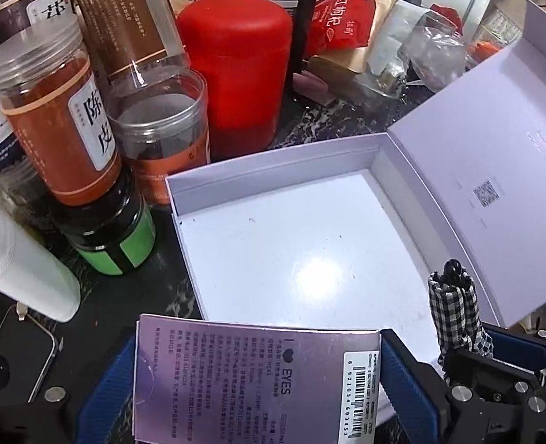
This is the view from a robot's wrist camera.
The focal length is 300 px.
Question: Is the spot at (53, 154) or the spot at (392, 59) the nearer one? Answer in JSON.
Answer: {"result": "spot at (53, 154)"}

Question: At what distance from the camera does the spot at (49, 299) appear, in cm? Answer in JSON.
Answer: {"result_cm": 17.8}

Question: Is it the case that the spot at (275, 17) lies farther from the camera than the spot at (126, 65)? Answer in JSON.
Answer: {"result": true}

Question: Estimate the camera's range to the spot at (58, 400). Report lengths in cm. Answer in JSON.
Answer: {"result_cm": 5.7}

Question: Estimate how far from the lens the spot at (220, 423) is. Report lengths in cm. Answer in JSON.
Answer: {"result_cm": 8.4}

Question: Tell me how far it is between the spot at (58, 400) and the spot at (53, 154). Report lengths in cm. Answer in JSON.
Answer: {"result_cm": 13.7}

